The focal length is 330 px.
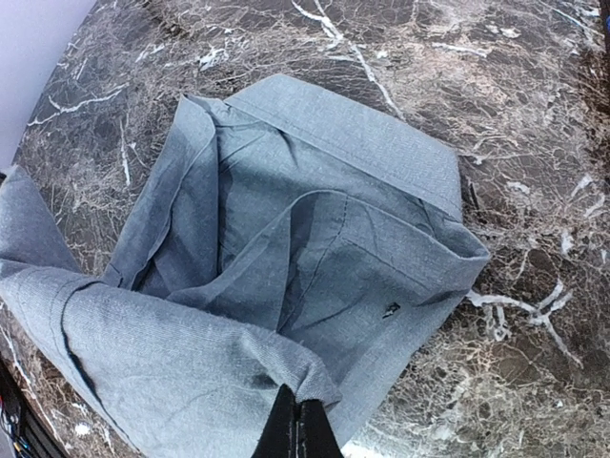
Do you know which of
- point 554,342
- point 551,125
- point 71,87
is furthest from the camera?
point 71,87

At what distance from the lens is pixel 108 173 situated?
289 mm

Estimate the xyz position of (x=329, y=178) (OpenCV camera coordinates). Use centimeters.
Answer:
(1.9, -3.0, 19.0)

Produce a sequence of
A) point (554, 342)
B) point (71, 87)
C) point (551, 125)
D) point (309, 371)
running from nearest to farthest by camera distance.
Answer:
point (309, 371) < point (554, 342) < point (551, 125) < point (71, 87)

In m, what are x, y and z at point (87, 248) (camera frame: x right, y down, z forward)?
(-0.209, 0.019, 0.281)

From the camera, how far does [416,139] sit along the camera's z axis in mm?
179

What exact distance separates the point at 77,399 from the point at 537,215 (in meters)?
0.427

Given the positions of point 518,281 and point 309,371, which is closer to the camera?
point 309,371

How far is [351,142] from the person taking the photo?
0.617 ft

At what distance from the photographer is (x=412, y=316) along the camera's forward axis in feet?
0.531

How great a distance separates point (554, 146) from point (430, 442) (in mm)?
203

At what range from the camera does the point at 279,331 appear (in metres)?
0.185

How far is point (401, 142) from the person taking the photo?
0.181m

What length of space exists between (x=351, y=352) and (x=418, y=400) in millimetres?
54

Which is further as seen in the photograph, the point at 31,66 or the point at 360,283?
the point at 31,66

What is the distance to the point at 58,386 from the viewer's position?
10.57 inches

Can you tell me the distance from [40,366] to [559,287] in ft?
1.654

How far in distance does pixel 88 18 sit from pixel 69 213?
39.8cm

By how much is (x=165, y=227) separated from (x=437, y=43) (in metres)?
0.247

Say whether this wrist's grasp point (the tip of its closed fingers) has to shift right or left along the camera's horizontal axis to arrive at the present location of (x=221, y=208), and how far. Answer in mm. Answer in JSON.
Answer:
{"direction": "left", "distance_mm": 51}

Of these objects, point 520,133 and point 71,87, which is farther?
point 71,87

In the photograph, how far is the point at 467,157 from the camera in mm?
183

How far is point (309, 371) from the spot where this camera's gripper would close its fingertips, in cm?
1.2

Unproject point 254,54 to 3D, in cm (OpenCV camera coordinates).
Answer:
(-3.7, -15.2, 25.5)

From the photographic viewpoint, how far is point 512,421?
14.3cm

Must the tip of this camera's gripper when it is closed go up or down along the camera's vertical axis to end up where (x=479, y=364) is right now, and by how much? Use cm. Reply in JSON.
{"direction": "down", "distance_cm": 2.7}

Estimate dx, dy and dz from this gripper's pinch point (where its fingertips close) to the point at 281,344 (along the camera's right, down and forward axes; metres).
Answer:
(-0.005, -0.017, 0.003)
